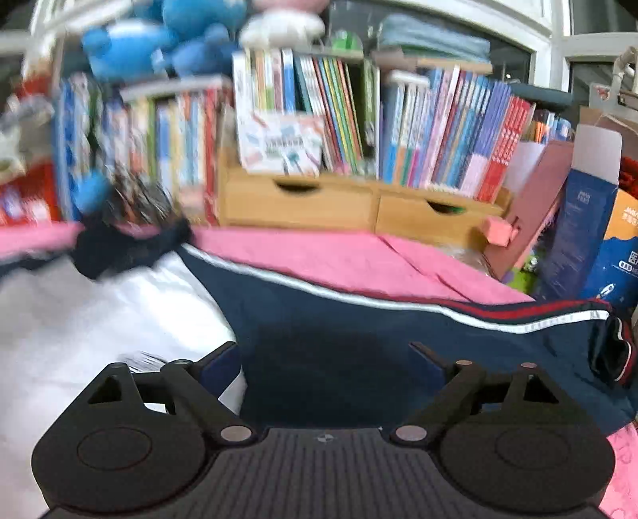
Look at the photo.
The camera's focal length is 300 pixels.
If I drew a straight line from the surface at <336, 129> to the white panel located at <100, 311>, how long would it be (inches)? It comes to 16.5 inches.
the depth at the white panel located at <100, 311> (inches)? Maybe 9.1 inches.
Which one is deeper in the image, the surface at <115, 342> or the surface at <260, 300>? The surface at <260, 300> lies farther out.
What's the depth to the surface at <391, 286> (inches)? Maybe 13.5 inches.
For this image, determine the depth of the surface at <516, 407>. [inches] Estimated at 2.3 inches.
